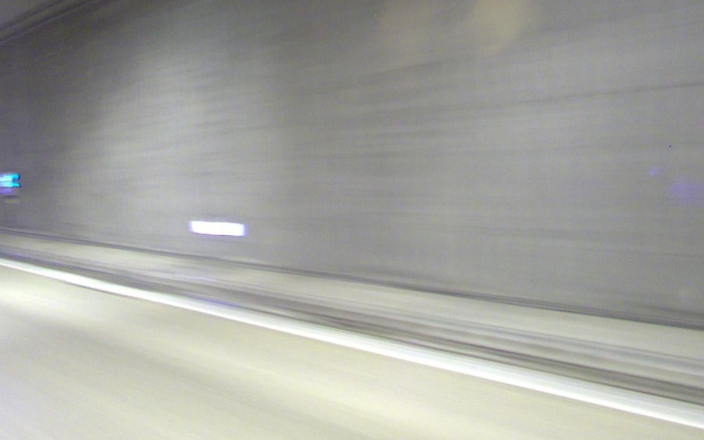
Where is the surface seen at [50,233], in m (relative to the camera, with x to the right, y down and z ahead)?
(-6.83, 0.25, 14.75)

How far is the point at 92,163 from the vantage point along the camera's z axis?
42.7ft

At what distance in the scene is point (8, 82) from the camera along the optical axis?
16.1 m

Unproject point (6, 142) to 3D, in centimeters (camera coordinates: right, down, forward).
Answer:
(-882, -196, 1647)

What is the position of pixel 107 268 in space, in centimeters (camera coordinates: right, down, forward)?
(-408, 76, 1088)

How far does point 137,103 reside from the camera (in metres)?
11.6

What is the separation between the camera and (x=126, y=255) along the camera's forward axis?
1213 cm

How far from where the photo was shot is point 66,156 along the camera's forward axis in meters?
13.8

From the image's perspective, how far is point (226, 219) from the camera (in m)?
9.97

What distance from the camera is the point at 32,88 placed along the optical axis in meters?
15.0

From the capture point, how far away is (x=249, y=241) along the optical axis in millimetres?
9563

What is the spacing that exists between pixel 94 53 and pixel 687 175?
1119cm

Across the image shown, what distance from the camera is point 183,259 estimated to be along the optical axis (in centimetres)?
1078

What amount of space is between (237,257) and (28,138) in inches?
332

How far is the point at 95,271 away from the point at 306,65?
203 inches

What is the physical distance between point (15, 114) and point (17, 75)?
0.94 metres
